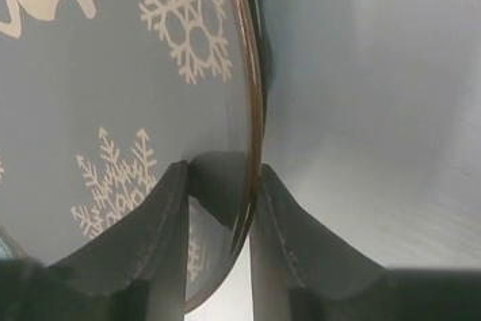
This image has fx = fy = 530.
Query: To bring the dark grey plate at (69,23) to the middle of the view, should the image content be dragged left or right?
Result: right
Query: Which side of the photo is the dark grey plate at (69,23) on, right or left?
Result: left
